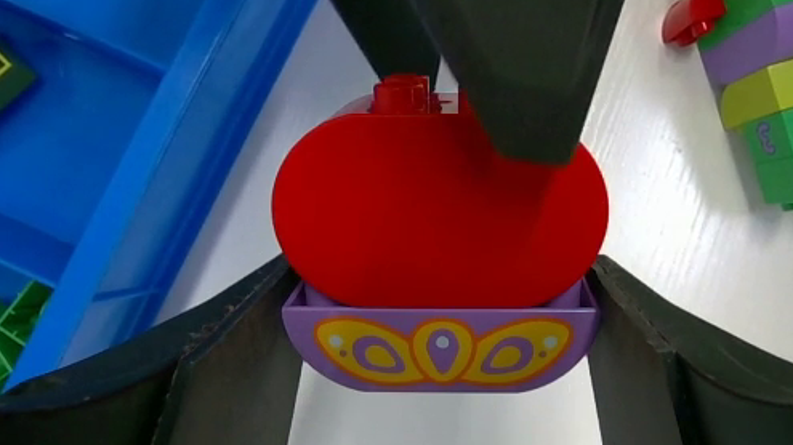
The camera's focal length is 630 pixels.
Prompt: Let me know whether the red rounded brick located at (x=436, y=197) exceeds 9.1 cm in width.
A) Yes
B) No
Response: B

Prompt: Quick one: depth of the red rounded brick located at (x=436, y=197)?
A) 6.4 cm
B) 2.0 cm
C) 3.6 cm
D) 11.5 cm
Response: D

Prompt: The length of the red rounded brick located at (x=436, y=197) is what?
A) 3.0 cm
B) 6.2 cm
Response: B

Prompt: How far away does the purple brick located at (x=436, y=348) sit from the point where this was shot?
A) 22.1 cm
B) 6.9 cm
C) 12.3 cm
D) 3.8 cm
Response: C

